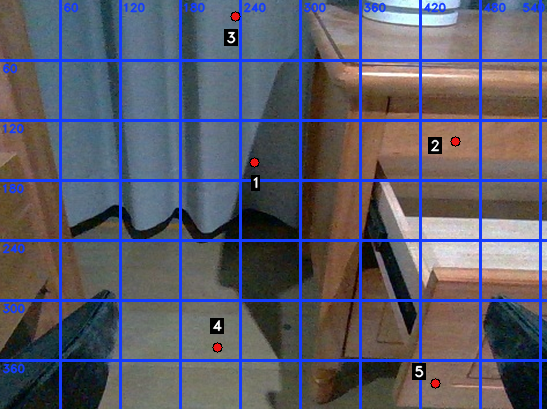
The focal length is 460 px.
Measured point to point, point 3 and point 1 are 283 mm apart.
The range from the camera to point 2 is 452 mm.
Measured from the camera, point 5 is 331 mm away.
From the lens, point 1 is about 939 mm away.
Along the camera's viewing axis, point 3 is 777 mm out.
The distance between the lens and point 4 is 740 mm.
